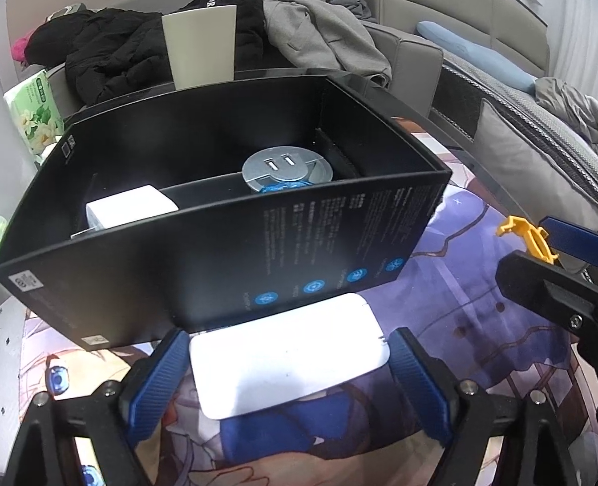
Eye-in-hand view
[request] Determine whether the surface at column 274, row 214 is positioned farther from the camera than the surface at column 359, row 351. (Y/N)
[reply] N
[request] Give the depth of the surface at column 293, row 26 relative to the camera.
[reply] 58.4 centimetres
[request] Report the depth value at the surface at column 358, row 128.
[reply] 14.0 centimetres
[request] Camera distance of the surface at column 516, row 172?
[reply] 44.8 centimetres
[request] Could you figure out which of the surface at column 264, row 212 and the surface at column 76, row 200 is farther away?
[reply] the surface at column 76, row 200
[request] Between the surface at column 76, row 200 and the surface at column 359, row 351, what's the distance?
[reply] 17.4 centimetres
[request] The surface at column 274, row 214 and the surface at column 264, row 212: distance?
[reply] 0.4 centimetres
[request] From the surface at column 516, row 172, how far is the surface at column 358, row 128?
[reply] 55.2 centimetres
